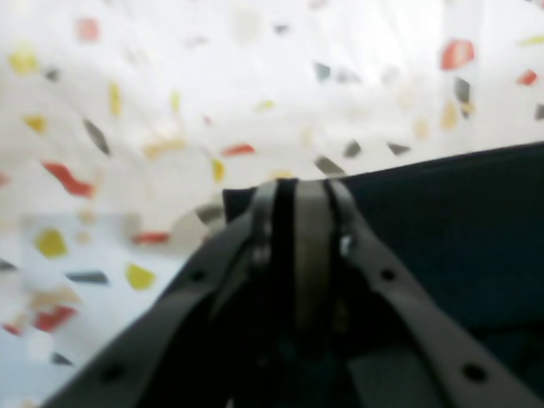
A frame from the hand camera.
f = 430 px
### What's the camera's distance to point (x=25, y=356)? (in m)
0.178 m

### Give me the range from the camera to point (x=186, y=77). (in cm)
16.4 cm

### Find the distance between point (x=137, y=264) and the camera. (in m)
0.175 m

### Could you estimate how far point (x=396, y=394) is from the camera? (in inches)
2.8 in

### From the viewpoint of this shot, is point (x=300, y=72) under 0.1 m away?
No

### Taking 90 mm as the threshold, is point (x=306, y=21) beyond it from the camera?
Yes

